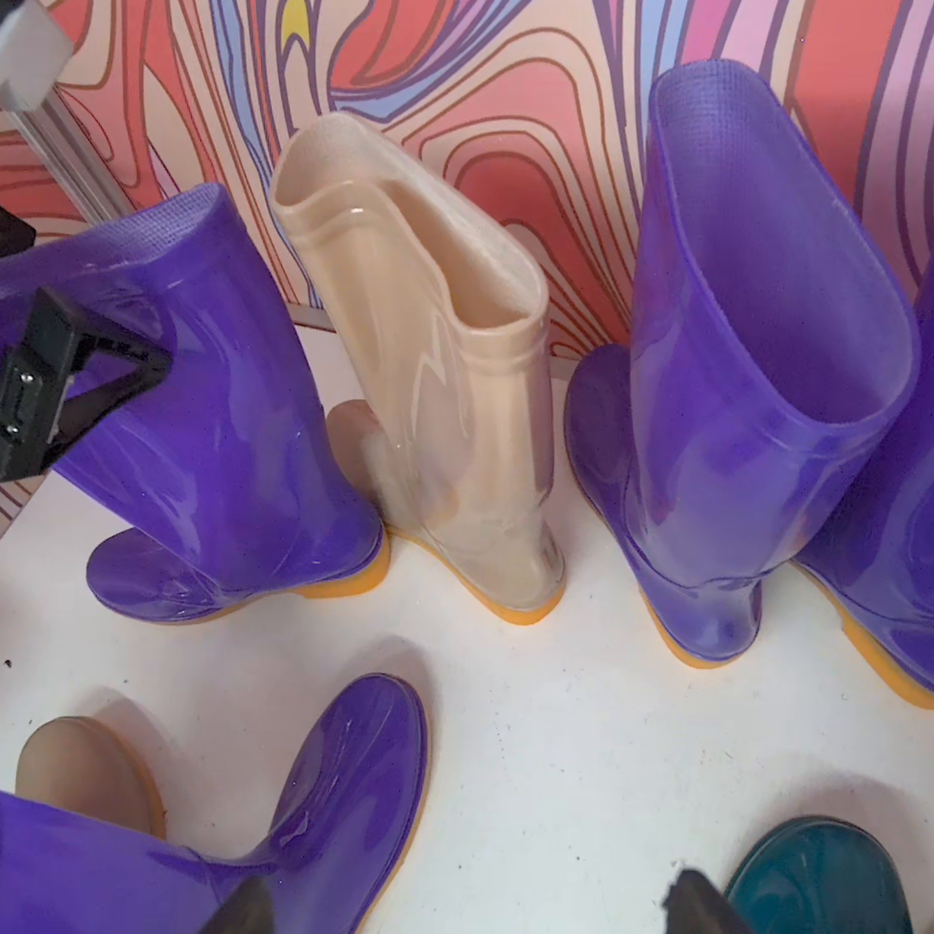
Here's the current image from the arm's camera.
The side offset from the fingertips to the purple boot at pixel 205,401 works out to 13.5 cm to the left.
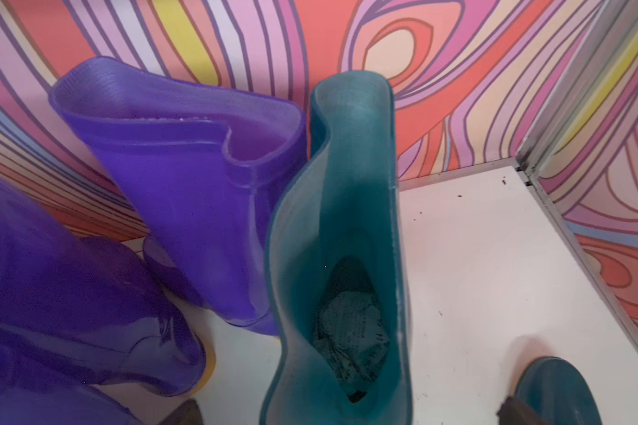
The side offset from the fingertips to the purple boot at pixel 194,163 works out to 9.1 cm to the left.
